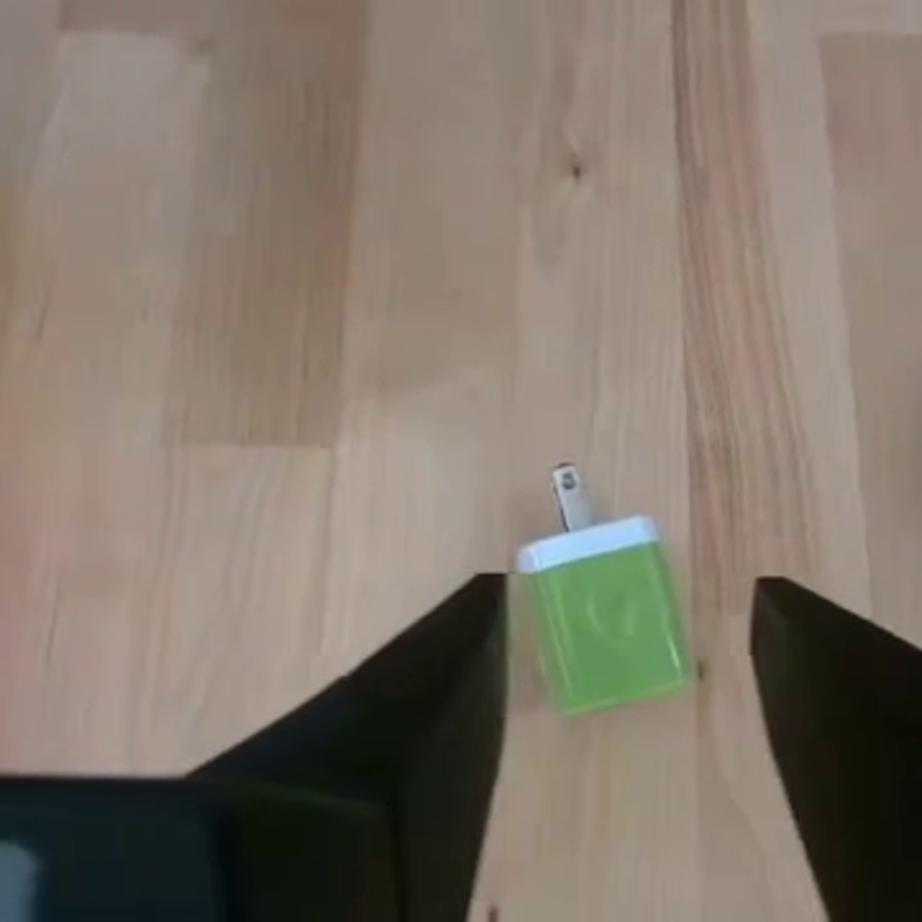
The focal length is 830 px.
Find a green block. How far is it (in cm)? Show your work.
Pixel: (613, 644)
Edge pixels: (584, 531), (626, 700)
Size in pixels = √((626 − 584)² + (700 − 531)²) = 174 px
Actual size ≈ 3.7 cm
Depth = focal length × actual size ÷ size in pixels = 830 × 3.7 ÷ 174 = 17.6 cm
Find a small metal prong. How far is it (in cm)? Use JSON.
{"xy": [567, 477], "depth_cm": 20.1}
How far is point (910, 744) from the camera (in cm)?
6.6
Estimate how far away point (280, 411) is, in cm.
22.1
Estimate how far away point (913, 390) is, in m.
0.229
